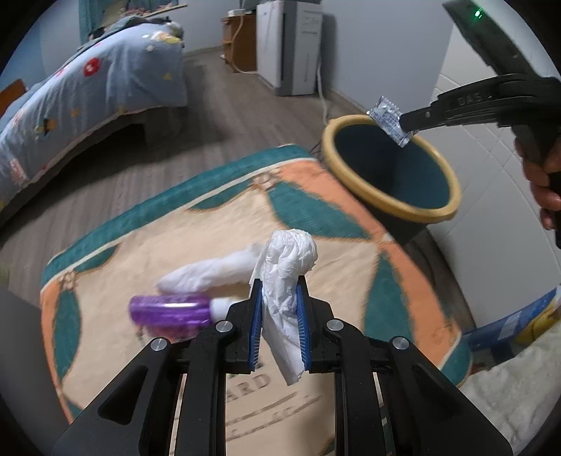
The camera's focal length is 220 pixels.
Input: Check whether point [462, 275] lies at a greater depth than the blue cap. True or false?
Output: I can't find the blue cap in this picture.
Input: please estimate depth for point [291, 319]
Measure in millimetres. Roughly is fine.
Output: 102 mm
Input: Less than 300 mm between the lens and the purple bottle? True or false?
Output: true
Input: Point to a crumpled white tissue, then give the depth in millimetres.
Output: [286, 277], 104 mm
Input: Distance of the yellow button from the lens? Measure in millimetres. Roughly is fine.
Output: I don't see any yellow button in this image.
